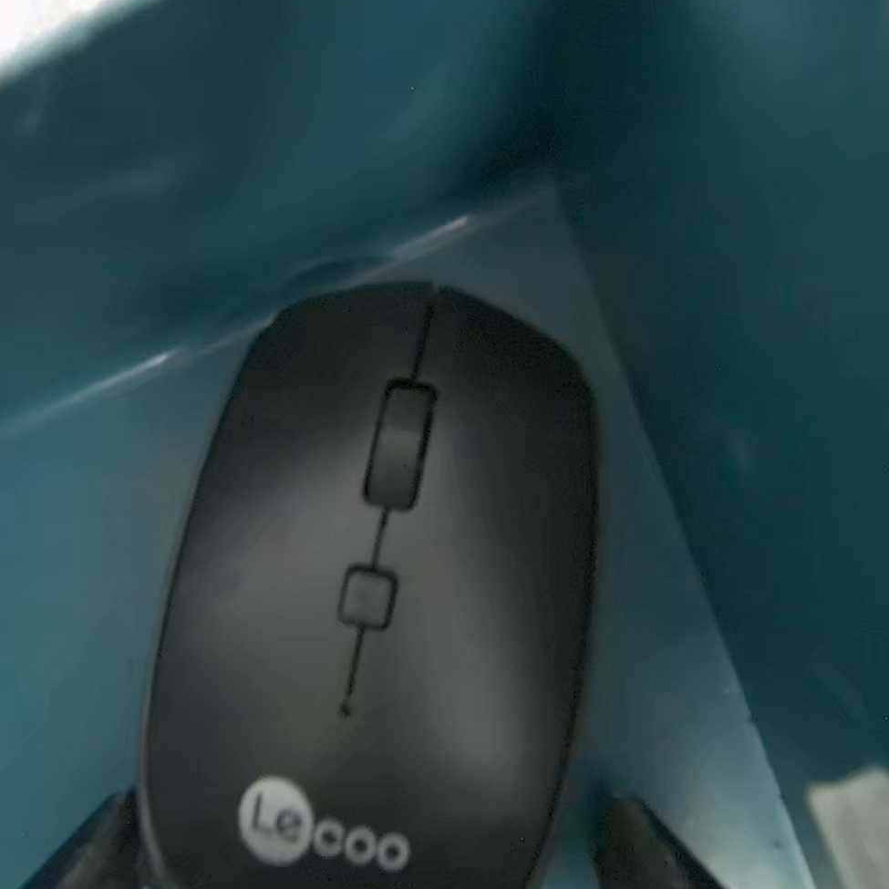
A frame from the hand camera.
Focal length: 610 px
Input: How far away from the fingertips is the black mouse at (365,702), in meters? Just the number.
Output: 0.028
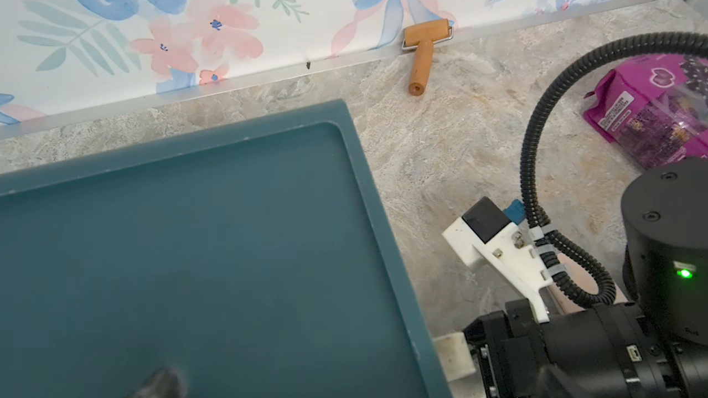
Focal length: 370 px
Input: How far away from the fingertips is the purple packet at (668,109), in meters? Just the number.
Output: 0.428
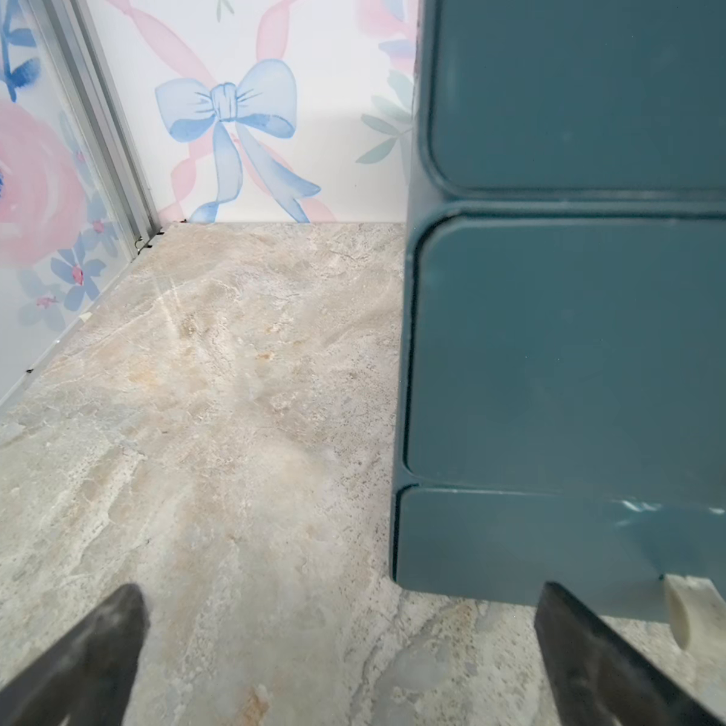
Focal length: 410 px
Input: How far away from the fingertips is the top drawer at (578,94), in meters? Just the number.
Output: 0.103
